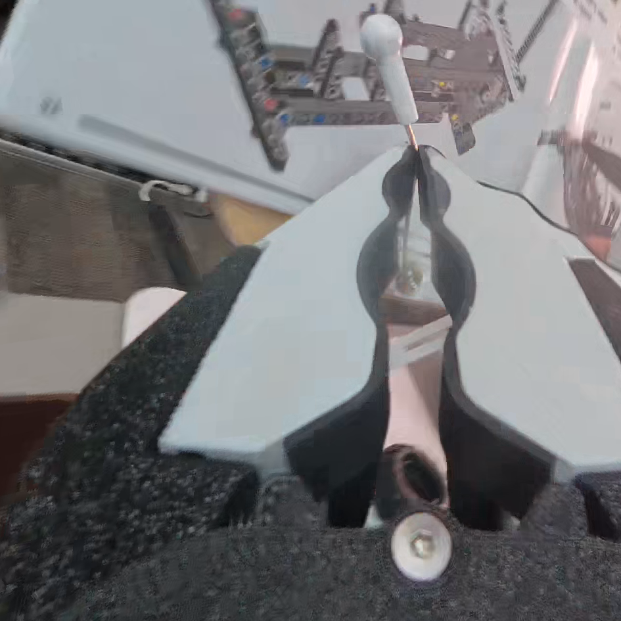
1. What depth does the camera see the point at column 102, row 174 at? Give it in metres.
1.679 m
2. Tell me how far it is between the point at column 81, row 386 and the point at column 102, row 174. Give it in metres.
1.531 m
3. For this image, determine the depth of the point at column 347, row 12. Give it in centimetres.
14.7 cm
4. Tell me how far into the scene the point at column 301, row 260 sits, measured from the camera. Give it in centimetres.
9.6 cm
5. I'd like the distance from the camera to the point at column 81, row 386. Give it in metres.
0.303 m
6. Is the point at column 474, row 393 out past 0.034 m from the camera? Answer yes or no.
yes
